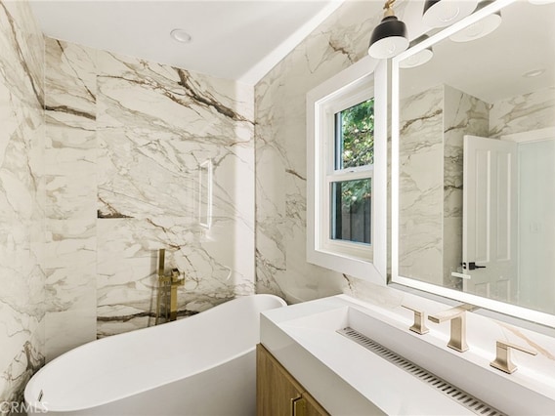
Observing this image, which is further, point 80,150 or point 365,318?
point 80,150

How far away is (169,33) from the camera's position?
6.17ft

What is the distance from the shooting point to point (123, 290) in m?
2.15

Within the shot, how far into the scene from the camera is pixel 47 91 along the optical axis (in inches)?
76.2

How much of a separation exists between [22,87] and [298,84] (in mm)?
1544

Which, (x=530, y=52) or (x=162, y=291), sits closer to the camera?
(x=530, y=52)

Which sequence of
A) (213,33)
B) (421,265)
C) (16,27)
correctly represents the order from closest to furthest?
(421,265), (16,27), (213,33)

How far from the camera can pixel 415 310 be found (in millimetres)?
1056

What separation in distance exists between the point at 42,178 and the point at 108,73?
88 centimetres

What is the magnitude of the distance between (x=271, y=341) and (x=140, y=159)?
5.61ft

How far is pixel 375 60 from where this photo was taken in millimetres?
1291

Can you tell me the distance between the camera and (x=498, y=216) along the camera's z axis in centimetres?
89

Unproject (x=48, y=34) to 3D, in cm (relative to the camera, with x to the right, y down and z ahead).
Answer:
(-152, -115, 191)

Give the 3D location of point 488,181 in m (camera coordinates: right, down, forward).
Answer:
(0.68, -0.09, 0.91)

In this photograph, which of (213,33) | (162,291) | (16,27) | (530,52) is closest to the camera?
(530,52)

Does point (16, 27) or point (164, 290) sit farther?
point (164, 290)

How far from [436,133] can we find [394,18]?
0.45m

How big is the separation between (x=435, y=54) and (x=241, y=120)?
5.75 ft

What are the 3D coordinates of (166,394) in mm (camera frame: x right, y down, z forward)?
(-528, 887, 1365)

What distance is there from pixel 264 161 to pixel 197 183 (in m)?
0.58

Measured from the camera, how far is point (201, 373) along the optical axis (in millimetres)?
1442

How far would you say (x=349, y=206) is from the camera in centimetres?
158

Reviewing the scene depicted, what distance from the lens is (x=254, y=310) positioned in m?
2.22
